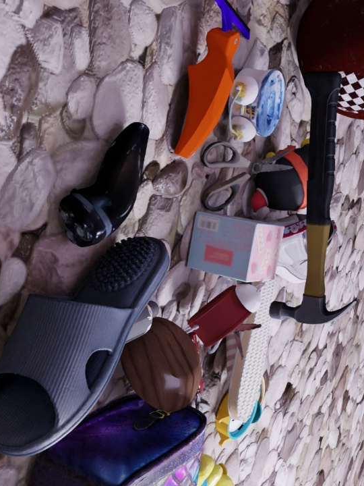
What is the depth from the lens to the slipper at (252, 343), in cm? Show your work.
Opposite edges: (267, 280), (239, 423)
Actual size across the view ≈ 23.3 cm
Size in pixels = sqrt((267 - 239)^2 + (423 - 280)^2) = 146 px
Focal length ≈ 620 px
Distance = focal length * actual size / size in pixels = 620 * 23.3 / 146 = 98.9 cm
